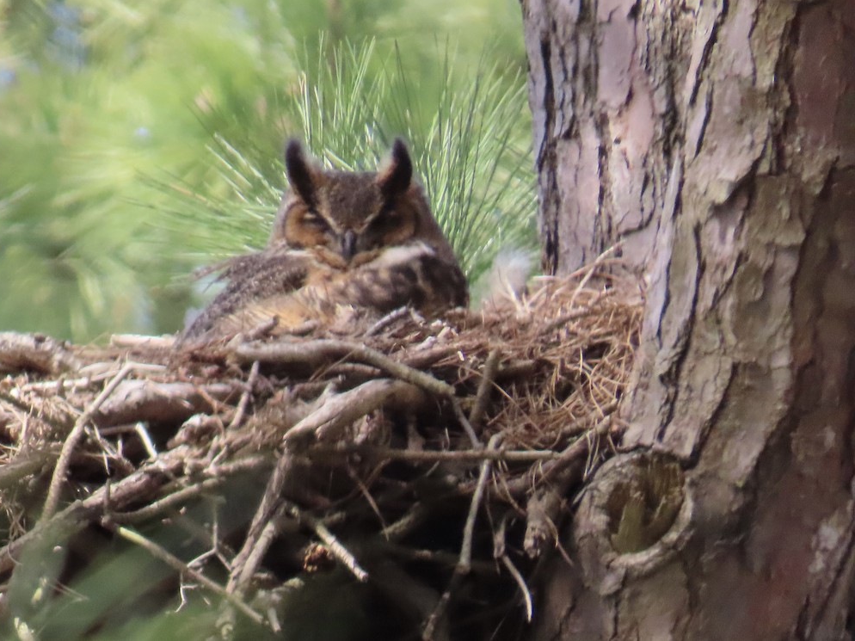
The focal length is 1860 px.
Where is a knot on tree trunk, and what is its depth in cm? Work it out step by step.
Position in the image: (632, 518)
Opposite edges: (595, 581), (668, 455)
Span in pixels = √((668 − 595)² + (581 − 455)²) = 146 px
Actual span ≈ 15.1 cm
Distance from the camera = focal length × actual span ÷ span in pixels = 1860 × 15.1 ÷ 146 = 192.4 cm
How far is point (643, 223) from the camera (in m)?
2.398
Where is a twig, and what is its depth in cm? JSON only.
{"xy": [106, 506], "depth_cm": 195.3}
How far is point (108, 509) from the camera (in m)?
1.957
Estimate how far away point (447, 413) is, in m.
2.054
